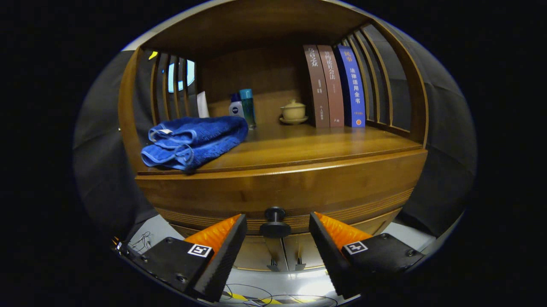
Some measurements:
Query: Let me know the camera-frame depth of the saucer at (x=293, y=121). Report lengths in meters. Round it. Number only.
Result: 0.38
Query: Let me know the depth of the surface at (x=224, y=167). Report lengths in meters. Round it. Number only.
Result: 0.16
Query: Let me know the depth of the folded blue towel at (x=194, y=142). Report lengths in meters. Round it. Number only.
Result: 0.18
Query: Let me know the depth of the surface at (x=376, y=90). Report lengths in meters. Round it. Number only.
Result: 0.23
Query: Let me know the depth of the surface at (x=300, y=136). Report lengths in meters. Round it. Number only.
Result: 0.26
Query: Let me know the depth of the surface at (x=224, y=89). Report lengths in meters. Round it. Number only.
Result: 0.42
